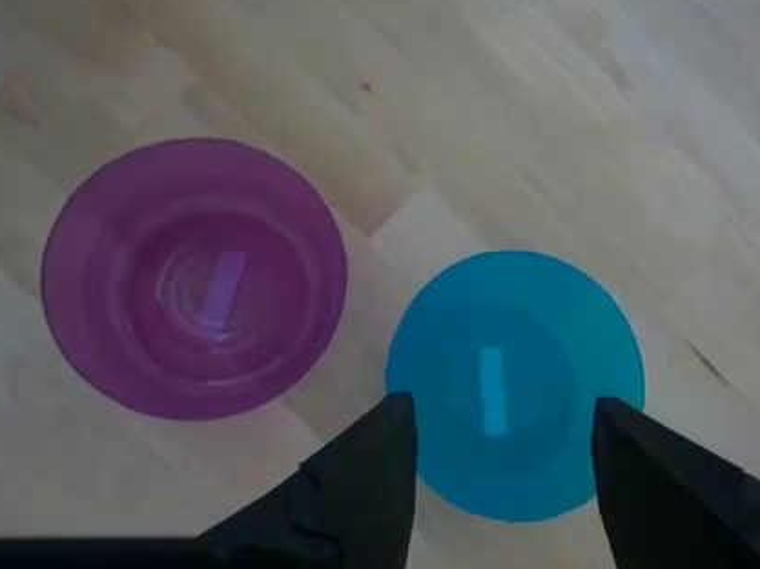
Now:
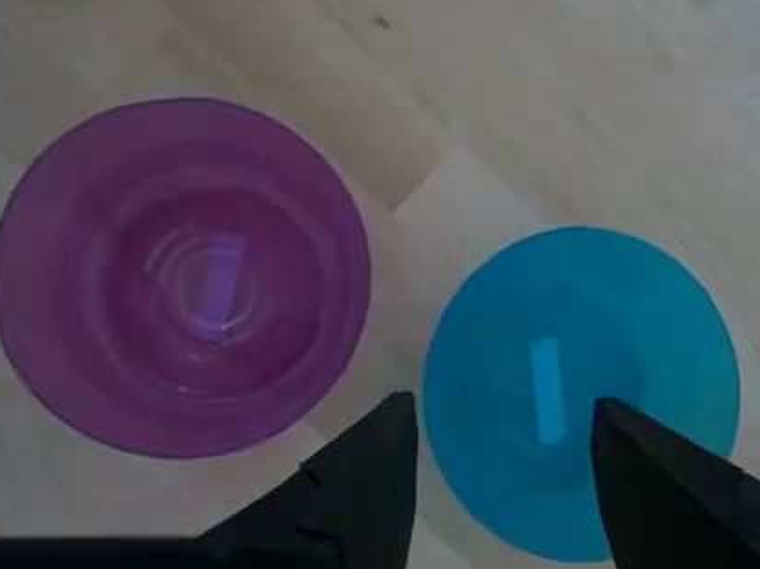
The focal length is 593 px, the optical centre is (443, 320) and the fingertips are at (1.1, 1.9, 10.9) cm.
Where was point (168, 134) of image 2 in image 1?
[190, 166]
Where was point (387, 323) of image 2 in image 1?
[355, 326]
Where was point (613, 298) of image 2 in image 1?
[546, 312]
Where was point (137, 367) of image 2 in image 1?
[149, 355]
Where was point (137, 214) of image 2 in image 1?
[157, 231]
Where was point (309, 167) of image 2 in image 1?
[302, 196]
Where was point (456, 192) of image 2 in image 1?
[420, 222]
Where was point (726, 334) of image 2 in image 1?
[636, 346]
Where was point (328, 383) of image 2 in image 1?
[303, 371]
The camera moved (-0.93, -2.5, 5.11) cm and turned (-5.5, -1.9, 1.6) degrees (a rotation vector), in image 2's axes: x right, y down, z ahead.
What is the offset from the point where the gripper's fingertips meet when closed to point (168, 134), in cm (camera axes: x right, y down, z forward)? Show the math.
Same point in image 1: (190, 166)
Lens distortion: small
With the camera's turn undone = (190, 166) rotated by (5.5, 1.9, -1.6) degrees = (201, 113)
Shift in x = 201 - 168 = 33 px
Pixels from centre = 201 - 443 = -242 px
Depth = (focal length * move right - pixels from centre * move ahead) / shift = (593 * (-0.93) - (-242) * 5.11) / 33 = (-551.49 - (-1236.62)) / 33 = 685.13 / 33 = 20.8 cm
Right of the camera = (x - centre x) * depth / focal length = (168 - 443) * 20.8 / 593 = -9.6 cm
Down from the camera = (y - centre y) * depth / focal length = (134 - 320) * 20.8 / 593 = -6.5 cm
Offset = (right, down, depth) - fingertips = (-9.6, -6.5, 20.8) - (1.1, 1.9, 10.9) = (-10.7, -8.4, 9.9) cm
Would closing now pinch that exact spot? no
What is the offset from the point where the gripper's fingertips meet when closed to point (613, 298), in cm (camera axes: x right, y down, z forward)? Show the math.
Same point in image 1: (546, 312)
Lens distortion: small
With the camera's turn undone = (546, 312) rotated by (5.5, 1.9, -1.6) degrees = (566, 251)
Shift in x = 566 - 613 = -47 px
Pixels from centre = 566 - 443 = 123 px
Depth = (focal length * move right - pixels from centre * move ahead) / shift = (593 * (-0.93) - 123 * 5.11) / (-47) = (-551.49 - 628.53) / (-47) = -1180.02 / (-47) = 25.1 cm
Right of the camera = (x - centre x) * depth / focal length = (613 - 443) * 25.1 / 593 = 7.2 cm
Down from the camera = (y - centre y) * depth / focal length = (298 - 320) * 25.1 / 593 = -0.9 cm
Offset = (right, down, depth) - fingertips = (7.2, -0.9, 25.1) - (1.1, 1.9, 10.9) = (6.1, -2.8, 14.2) cm
Would closing now pinch that exact spot? no
